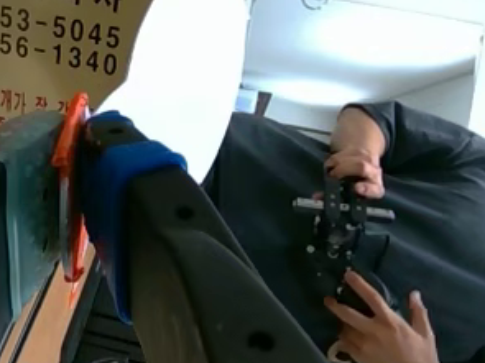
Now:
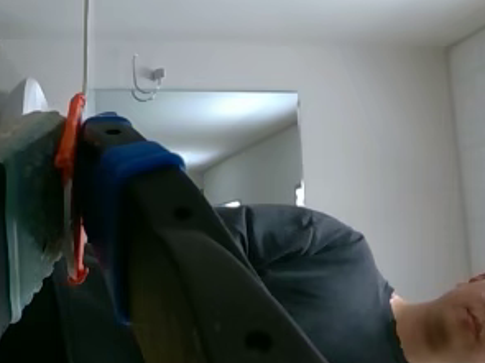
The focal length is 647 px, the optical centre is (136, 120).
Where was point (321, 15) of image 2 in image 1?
out of view
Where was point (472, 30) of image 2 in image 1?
out of view
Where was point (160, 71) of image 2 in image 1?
out of view
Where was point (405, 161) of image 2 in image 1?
out of view
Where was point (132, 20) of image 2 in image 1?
out of view
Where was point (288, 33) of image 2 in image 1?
out of view
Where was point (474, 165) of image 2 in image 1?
out of view
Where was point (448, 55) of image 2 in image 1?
out of view
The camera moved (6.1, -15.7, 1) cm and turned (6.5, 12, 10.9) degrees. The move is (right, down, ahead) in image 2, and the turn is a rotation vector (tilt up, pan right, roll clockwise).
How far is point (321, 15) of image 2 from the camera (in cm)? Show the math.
In image 1: out of view, so can't triangulate
Depth ≈ 254.6 cm
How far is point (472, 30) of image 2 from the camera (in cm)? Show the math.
In image 1: out of view, so can't triangulate
Depth ≈ 265.1 cm
